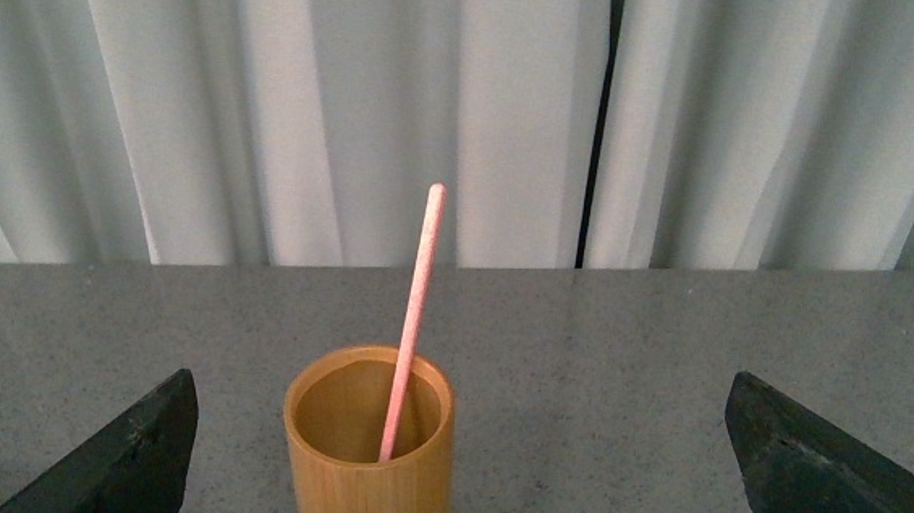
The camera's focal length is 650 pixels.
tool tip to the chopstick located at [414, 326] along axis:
18 cm
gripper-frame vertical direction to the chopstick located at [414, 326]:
down
